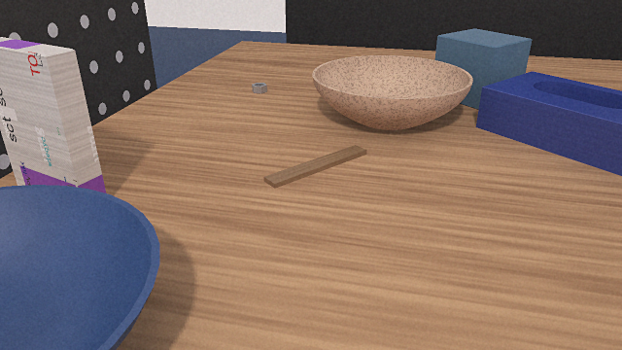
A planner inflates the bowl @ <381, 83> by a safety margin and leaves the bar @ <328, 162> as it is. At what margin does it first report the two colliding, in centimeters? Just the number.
2.2
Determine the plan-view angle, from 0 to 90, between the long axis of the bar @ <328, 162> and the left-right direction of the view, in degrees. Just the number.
39
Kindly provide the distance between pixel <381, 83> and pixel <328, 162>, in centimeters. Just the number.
14.5
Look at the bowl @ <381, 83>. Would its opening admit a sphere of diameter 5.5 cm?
Yep.
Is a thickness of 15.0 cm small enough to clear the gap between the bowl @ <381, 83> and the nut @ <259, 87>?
Nope.
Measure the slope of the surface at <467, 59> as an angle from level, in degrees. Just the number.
90
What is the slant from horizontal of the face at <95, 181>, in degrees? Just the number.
90
